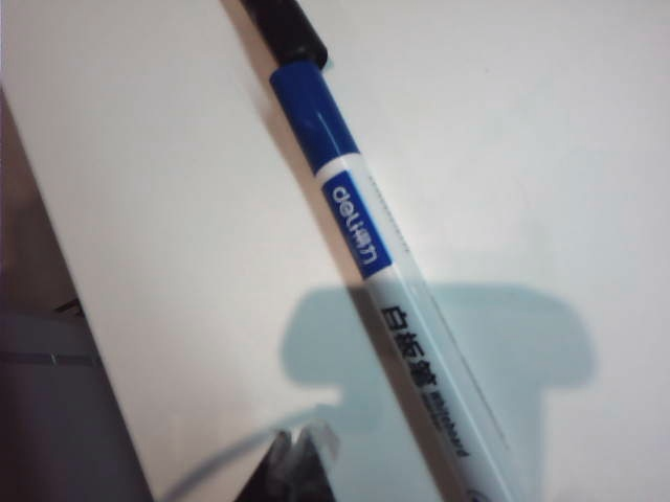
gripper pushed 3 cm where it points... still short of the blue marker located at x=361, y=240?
yes
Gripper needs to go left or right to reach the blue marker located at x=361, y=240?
right
